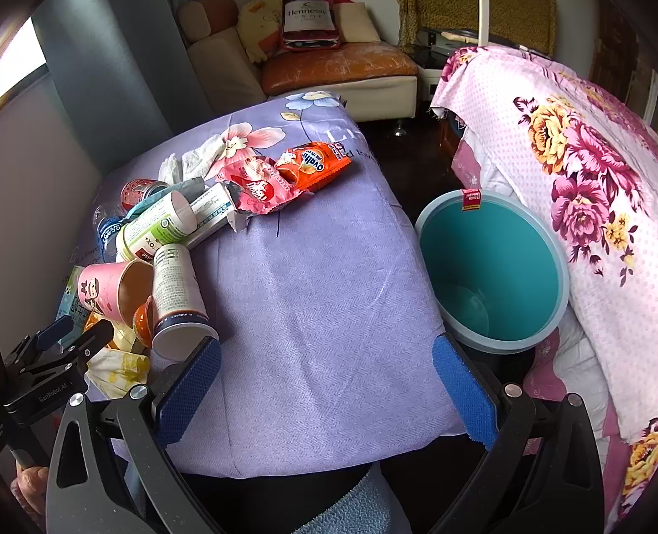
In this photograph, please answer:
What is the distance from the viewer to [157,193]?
24.1 cm

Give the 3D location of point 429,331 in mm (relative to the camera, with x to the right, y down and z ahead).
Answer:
(80, 51, 190)

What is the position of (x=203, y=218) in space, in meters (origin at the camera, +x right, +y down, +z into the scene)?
(-0.138, -0.053, 0.257)

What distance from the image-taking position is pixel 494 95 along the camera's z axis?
0.36m

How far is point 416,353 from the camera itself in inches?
7.21

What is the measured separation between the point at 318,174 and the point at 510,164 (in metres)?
0.41

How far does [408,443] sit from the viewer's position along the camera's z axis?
0.490 feet

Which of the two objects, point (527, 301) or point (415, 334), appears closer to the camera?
point (415, 334)

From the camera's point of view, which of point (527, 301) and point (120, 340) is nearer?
point (120, 340)

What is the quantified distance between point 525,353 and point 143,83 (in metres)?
1.13

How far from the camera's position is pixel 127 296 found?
0.584 ft

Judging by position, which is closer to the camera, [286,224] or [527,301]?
[286,224]

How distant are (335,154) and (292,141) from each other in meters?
0.12

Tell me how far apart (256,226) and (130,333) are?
18.3 centimetres

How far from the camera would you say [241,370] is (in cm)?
19.4

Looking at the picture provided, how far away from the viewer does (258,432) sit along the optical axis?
0.17 metres

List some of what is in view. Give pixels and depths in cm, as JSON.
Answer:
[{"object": "purple flowered cloth", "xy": [323, 297], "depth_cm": 21.8}]

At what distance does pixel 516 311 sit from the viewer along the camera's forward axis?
0.34 metres
